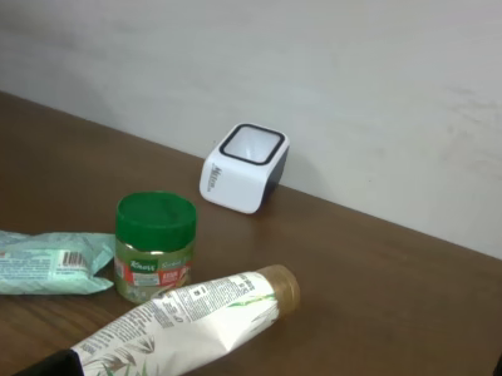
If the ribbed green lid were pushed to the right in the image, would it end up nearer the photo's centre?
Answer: Yes
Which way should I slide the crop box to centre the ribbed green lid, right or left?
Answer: Left
